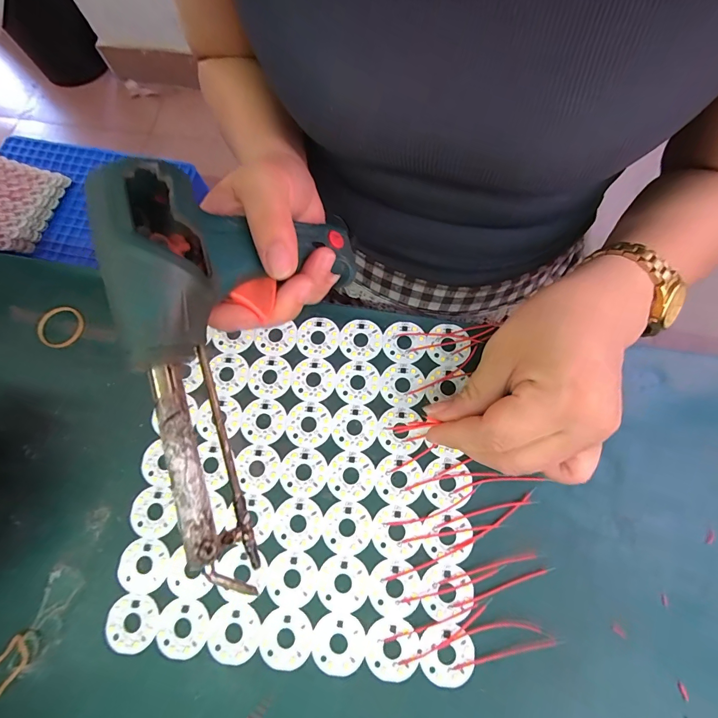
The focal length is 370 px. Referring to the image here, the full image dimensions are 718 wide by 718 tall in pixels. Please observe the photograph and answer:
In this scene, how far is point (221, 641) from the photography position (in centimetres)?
21.7

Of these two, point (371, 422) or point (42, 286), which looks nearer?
point (371, 422)

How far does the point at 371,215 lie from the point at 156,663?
0.329 meters

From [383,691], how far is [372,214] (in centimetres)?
31.6

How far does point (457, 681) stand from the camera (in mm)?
208

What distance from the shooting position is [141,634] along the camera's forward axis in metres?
0.220

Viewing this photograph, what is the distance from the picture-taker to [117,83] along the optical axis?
54.05 inches

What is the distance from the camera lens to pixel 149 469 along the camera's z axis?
246 mm

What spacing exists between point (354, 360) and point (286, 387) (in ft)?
0.168

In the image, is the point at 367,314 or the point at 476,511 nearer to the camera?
the point at 476,511

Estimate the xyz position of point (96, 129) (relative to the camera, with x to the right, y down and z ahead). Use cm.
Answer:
(-95.8, -83.7, 136.2)

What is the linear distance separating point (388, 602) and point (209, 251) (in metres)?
0.218

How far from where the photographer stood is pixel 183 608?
223 millimetres

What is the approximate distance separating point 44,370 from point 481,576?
1.079 ft

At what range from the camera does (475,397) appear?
20.3 centimetres

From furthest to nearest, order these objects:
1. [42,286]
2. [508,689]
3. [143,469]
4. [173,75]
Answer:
1. [173,75]
2. [42,286]
3. [143,469]
4. [508,689]

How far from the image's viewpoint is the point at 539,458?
17.8 centimetres

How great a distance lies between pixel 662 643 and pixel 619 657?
2.6 cm

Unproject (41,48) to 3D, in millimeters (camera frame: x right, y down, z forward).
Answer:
(-1034, -1011, 1216)

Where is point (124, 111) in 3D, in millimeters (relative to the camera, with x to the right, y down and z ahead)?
(-838, -882, 1331)

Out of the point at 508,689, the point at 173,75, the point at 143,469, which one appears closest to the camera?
the point at 508,689

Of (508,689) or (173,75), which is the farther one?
(173,75)

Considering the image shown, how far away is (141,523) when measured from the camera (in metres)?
0.237
